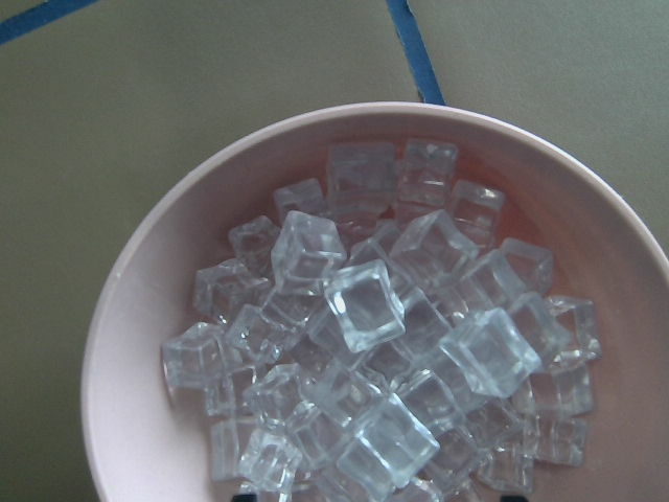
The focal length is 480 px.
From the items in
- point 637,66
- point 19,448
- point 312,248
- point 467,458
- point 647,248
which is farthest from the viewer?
point 19,448

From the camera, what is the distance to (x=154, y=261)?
16.8 cm

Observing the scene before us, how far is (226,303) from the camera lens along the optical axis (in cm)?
20.4

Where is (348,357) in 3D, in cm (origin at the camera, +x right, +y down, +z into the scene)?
(0.5, 4.3, 19.2)

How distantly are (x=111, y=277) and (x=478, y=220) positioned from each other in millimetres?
134

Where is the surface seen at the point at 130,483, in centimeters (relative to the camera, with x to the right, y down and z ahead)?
(-7.4, 8.4, 17.3)

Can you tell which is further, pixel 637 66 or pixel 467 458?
pixel 637 66

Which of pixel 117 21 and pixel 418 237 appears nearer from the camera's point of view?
pixel 418 237

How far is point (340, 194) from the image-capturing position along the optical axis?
18.6cm

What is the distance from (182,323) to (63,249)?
9.9 cm

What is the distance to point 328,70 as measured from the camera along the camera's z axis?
242mm

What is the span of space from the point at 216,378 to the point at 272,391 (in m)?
0.02

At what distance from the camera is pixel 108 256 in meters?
0.26

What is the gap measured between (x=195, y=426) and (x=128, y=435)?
0.04 metres

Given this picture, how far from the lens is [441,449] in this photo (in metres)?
0.20

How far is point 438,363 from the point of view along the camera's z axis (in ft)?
0.60

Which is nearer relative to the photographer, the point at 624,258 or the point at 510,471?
the point at 624,258

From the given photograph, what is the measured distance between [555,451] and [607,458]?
1.9cm

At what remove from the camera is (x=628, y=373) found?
0.18 m

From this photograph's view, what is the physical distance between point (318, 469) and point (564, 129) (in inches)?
7.77

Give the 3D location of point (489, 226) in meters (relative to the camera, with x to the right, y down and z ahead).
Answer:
(0.061, -0.009, 0.192)

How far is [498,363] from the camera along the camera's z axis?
164 millimetres

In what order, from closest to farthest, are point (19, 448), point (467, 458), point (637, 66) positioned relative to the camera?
point (467, 458)
point (637, 66)
point (19, 448)
